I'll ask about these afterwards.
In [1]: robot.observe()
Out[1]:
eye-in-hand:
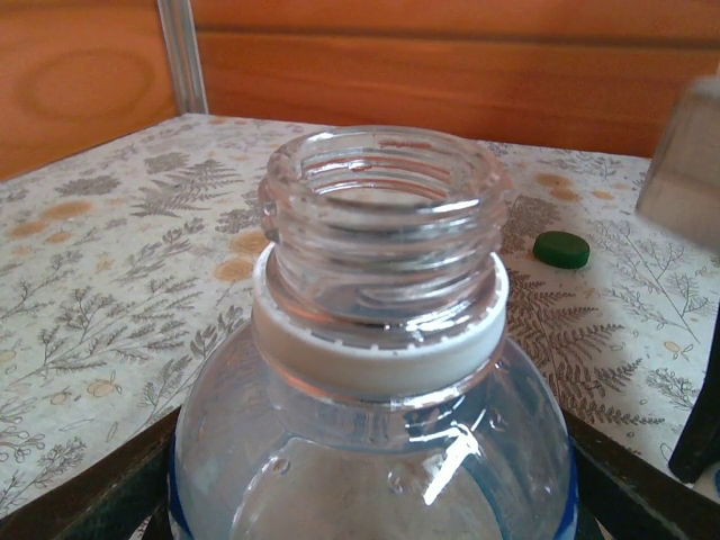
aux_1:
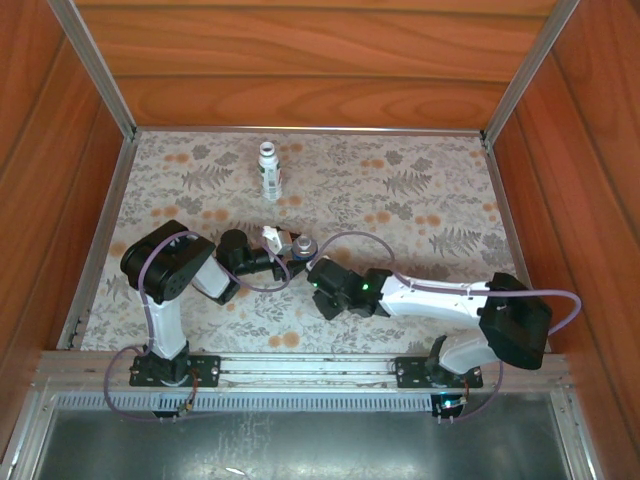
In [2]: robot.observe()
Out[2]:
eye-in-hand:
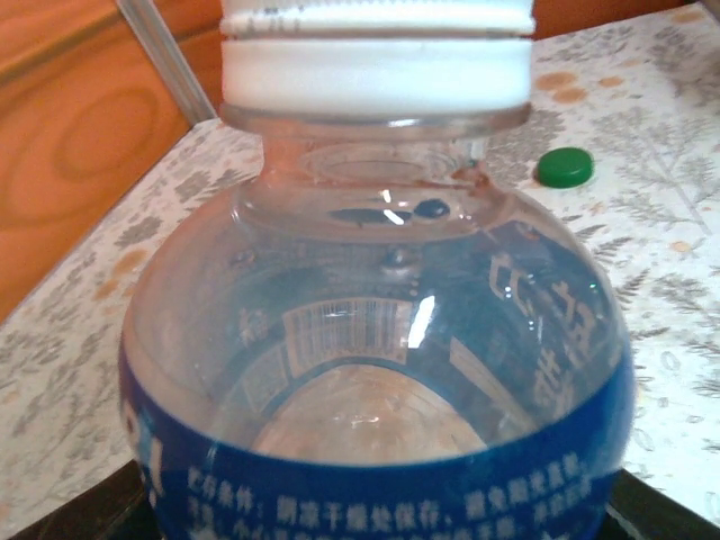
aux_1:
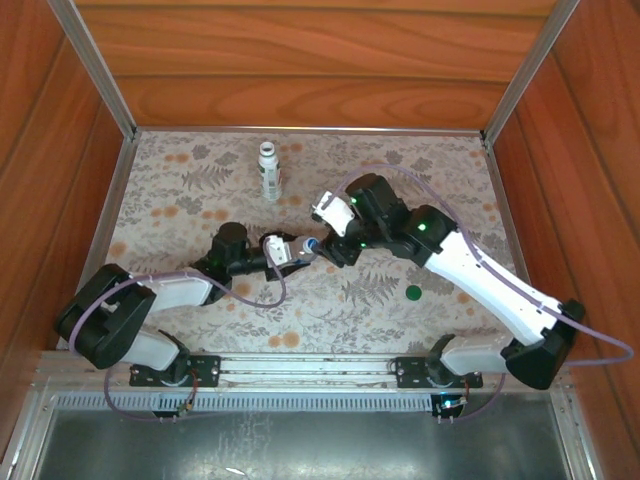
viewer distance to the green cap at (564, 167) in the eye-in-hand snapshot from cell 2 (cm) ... 32.8
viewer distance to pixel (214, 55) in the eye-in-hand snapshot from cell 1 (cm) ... 70.7
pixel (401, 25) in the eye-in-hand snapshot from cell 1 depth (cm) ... 59.8
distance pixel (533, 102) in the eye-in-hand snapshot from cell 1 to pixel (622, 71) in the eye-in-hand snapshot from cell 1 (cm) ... 10.9
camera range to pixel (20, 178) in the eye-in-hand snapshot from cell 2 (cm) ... 53.2
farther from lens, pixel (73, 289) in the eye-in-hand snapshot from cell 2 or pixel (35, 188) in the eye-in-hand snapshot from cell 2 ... pixel (35, 188) in the eye-in-hand snapshot from cell 2
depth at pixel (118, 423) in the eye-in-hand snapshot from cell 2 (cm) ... 30.3
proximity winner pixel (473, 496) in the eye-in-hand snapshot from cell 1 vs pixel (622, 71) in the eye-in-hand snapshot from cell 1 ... pixel (473, 496) in the eye-in-hand snapshot from cell 1
